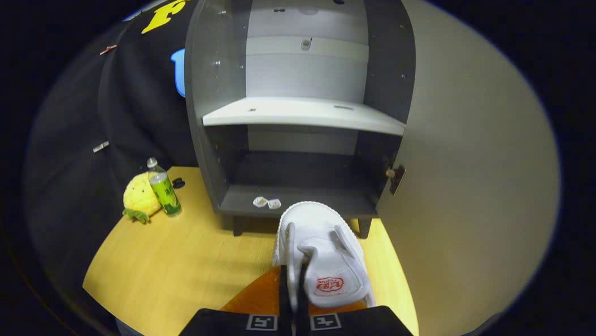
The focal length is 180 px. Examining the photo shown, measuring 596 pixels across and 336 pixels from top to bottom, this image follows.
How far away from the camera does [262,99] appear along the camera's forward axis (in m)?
0.439

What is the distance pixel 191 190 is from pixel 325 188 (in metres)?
0.476

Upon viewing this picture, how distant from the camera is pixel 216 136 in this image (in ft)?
1.076

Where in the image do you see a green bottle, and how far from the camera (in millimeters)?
(164, 189), 415 millimeters

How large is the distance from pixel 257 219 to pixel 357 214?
0.276 m

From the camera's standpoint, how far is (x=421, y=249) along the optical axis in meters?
0.202

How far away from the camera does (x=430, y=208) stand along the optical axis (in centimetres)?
20.4

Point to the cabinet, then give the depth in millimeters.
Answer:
[301,108], 321 millimeters

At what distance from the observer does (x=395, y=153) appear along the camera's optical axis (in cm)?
31.6

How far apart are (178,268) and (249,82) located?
596 millimetres

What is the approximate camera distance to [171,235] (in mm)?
401

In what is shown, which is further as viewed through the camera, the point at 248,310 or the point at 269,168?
the point at 269,168

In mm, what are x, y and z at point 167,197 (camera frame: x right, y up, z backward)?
(-373, -85, -429)

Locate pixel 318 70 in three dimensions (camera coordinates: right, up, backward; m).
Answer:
(0.058, 0.319, -0.459)

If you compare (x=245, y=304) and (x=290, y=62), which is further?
(x=290, y=62)

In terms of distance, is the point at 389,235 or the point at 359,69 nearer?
the point at 389,235

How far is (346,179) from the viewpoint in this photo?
48.0cm

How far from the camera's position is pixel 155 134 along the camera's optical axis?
0.592 m

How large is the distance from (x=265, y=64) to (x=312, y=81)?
5.70 inches
